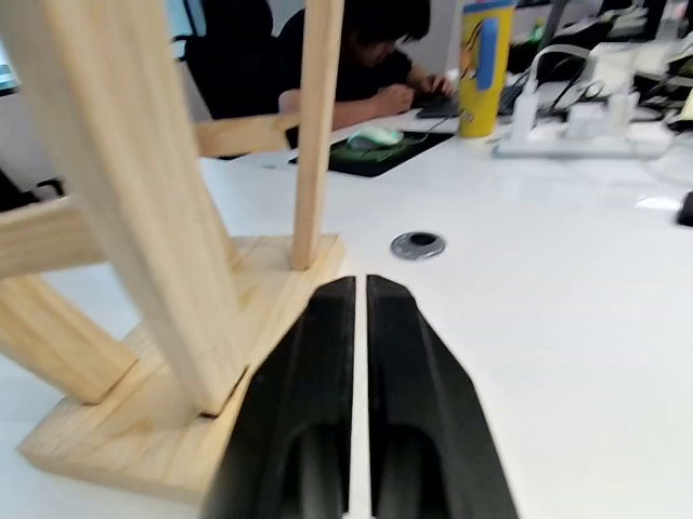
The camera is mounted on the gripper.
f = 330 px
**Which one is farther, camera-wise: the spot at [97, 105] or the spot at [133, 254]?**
the spot at [133, 254]

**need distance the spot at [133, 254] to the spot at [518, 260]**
approximately 29.8 cm

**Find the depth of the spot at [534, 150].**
approximately 50.9 cm

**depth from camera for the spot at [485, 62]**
approximately 54.6 cm

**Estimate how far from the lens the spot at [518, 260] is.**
approximately 30.3 cm

